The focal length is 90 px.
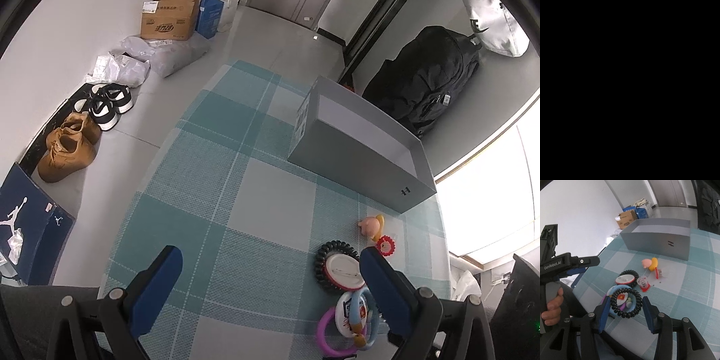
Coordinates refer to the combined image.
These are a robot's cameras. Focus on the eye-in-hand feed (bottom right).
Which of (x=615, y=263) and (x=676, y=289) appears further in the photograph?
(x=615, y=263)

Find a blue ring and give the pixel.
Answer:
[632, 308]

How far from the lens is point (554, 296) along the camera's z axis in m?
0.109

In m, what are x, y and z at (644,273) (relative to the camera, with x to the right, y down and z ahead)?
(0.031, 0.007, 0.182)

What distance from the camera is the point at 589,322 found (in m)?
0.058

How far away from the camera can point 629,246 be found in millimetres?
245

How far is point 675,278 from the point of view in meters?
0.146

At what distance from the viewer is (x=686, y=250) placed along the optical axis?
0.461 feet

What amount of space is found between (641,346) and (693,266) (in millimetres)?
178

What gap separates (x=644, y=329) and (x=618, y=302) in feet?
0.213

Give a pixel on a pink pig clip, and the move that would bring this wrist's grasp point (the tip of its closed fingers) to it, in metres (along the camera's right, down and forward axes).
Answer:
[646,262], offset (0.037, -0.061, 0.044)

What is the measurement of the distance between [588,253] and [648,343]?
3.586 feet

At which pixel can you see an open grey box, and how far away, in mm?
[657,242], 173 mm

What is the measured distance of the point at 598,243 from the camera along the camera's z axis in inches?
40.79

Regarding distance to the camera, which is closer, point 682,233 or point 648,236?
point 648,236

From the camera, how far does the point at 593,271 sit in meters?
0.261

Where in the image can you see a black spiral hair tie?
(626, 302)

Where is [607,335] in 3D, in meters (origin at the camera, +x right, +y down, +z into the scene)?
(-0.041, 0.121, 0.119)

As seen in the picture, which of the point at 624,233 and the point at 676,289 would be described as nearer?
the point at 676,289

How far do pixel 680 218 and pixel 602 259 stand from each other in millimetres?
1518

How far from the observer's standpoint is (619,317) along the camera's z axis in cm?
13.8
